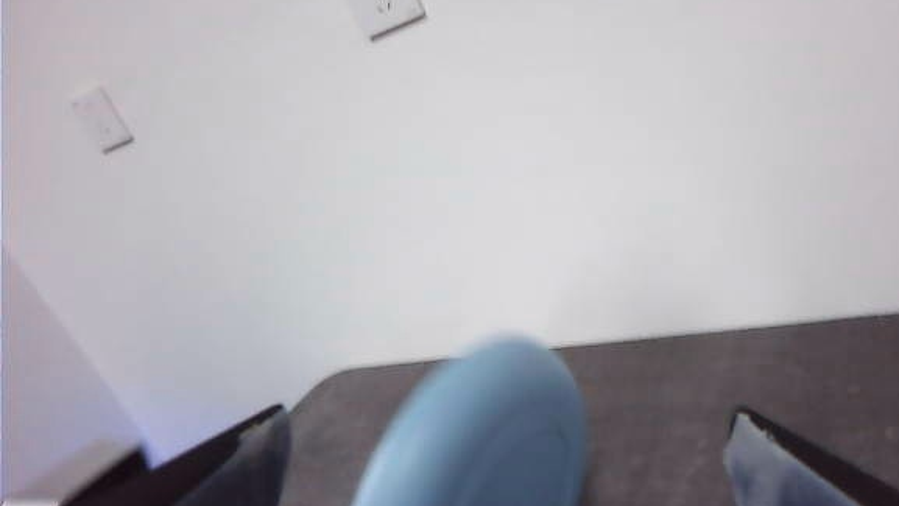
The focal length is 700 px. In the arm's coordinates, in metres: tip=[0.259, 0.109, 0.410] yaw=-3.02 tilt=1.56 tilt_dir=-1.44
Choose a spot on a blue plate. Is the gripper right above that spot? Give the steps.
Blue plate: at (469, 500)
Spot straight below the gripper: below the image
Error right in the image ~ -0.053 m
Error up in the image ~ 0.122 m
Image right, in the arm's axes = (cos(yaw), sin(yaw)) = (cos(-3.02), sin(-3.02)) = (-0.993, -0.121)
Image up, in the arm's axes = (-sin(yaw), cos(yaw)) = (0.121, -0.993)
Move = error right * image right + error up * image up = -0.053 * (-0.993, -0.121) + 0.122 * (0.121, -0.993) = (0.067, -0.115) m
New position = tip + move = (0.259, 0.109) + (0.067, -0.115) = (0.326, -0.006) m
Length of the move = sqrt(0.067**2 + (-0.115)**2) = 0.133 m
Lined up (within 0.02 m)? 0.133 >= 0.02, so no
